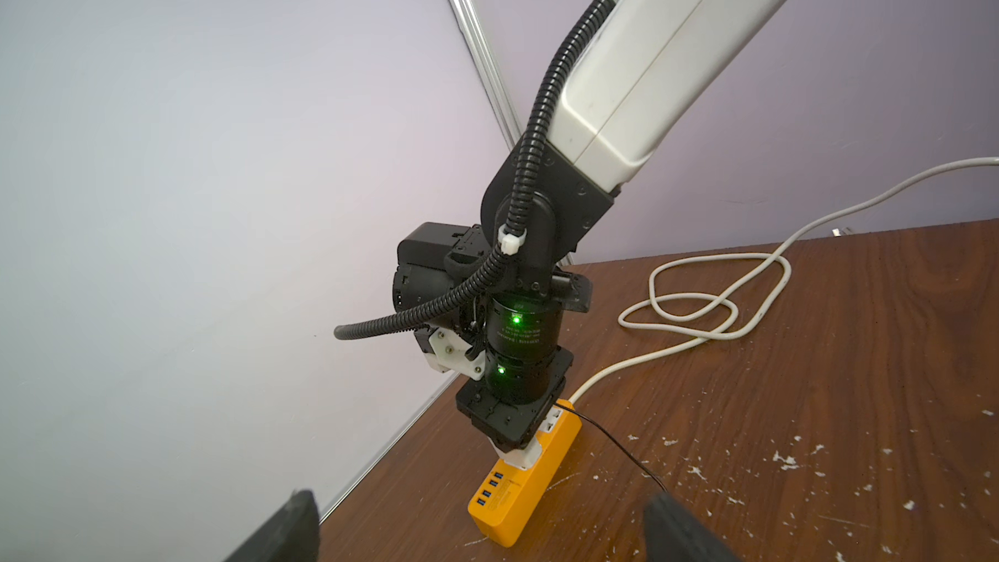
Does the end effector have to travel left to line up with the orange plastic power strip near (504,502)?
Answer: no
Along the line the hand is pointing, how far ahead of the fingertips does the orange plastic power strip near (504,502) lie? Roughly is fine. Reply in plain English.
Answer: That'd be 18 centimetres.
